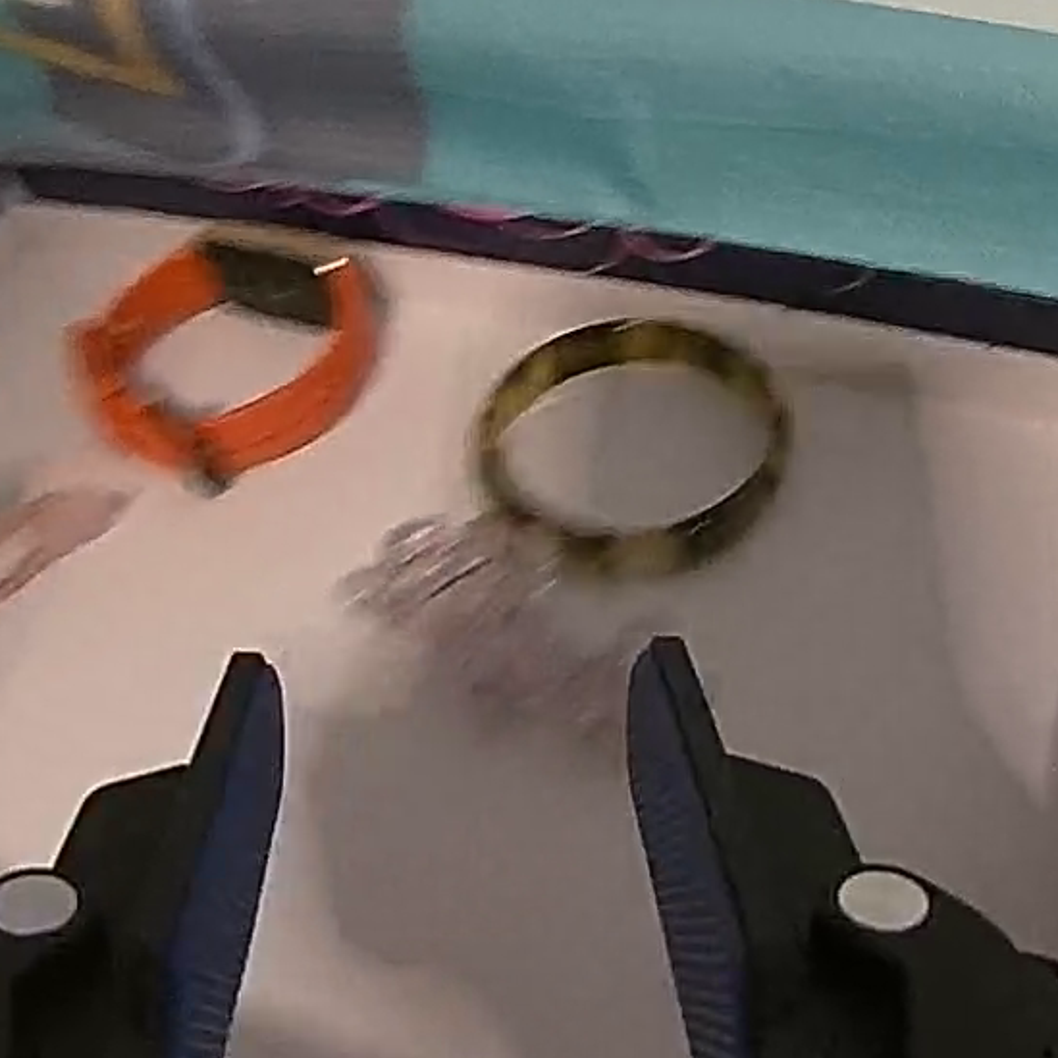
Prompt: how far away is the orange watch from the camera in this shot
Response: 27.0 centimetres

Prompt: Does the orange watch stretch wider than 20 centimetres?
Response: no

